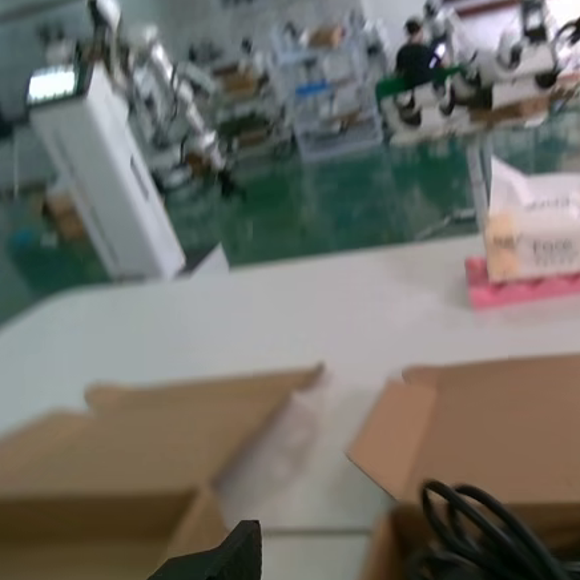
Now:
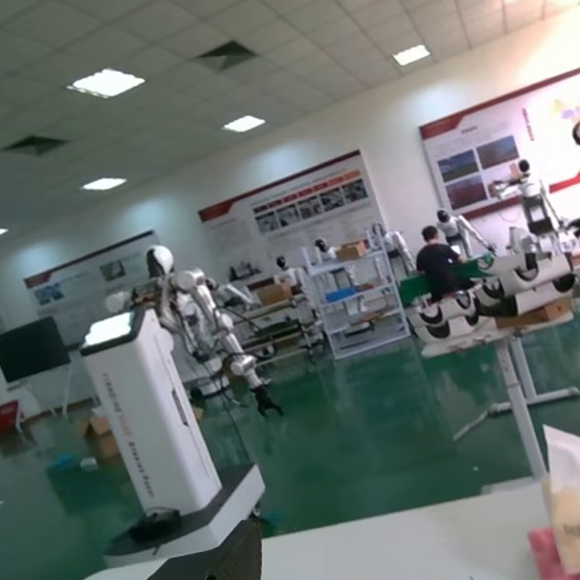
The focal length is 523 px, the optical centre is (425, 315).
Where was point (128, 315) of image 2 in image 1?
[73, 70]
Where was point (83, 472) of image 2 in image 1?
[44, 253]
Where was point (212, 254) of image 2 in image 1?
[167, 28]
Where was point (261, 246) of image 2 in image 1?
[224, 24]
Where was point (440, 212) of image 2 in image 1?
[428, 4]
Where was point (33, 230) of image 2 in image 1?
out of view
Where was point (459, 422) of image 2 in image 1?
[422, 225]
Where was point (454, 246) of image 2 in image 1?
[438, 49]
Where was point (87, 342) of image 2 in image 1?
[30, 96]
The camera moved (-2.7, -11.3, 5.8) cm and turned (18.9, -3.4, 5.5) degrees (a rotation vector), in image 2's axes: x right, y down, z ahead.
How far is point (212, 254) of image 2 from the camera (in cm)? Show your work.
Same point in image 1: (167, 28)
Lens distortion: small
With the camera's turn undone = (167, 28) rotated by (-18.9, 3.4, -5.5) degrees = (214, 249)
Shift in y = 249 - 254 = -5 px, too small to triangulate
Depth ≈ 633.9 cm
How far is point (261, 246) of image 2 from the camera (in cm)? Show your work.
Same point in image 1: (224, 24)
Lens distortion: small
With the camera's turn undone = (224, 24) rotated by (-18.9, 3.4, -5.5) degrees = (262, 240)
Shift in y = 240 - 246 = -6 px, too small to triangulate
Depth ≈ 624.7 cm
